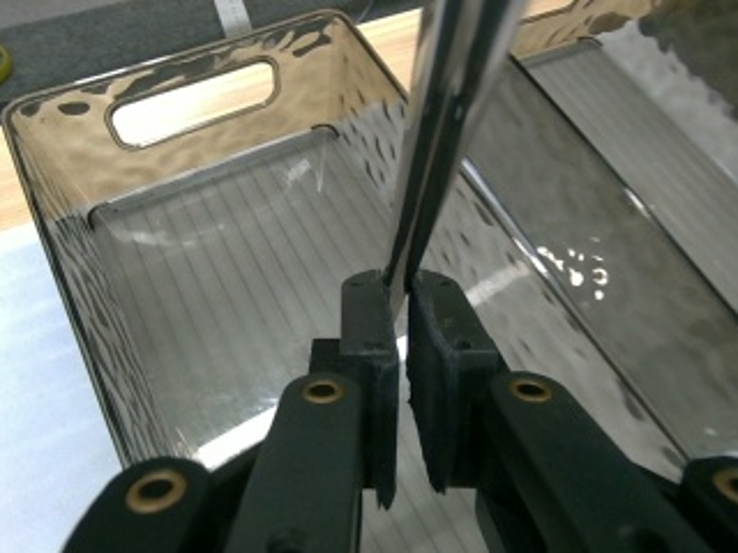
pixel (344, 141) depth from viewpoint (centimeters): 29.4
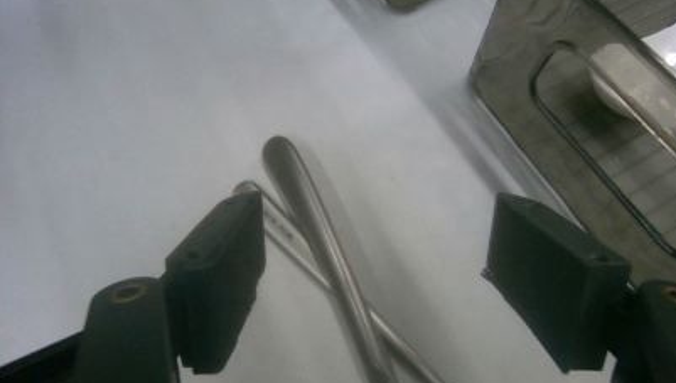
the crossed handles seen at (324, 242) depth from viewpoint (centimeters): 16.1
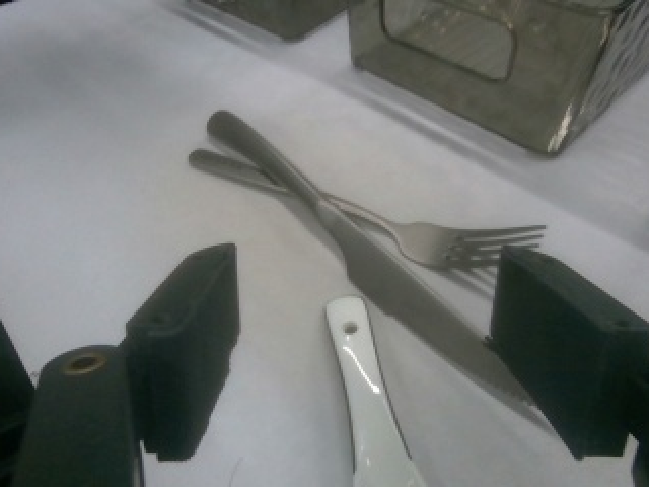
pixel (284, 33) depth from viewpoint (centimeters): 32.4
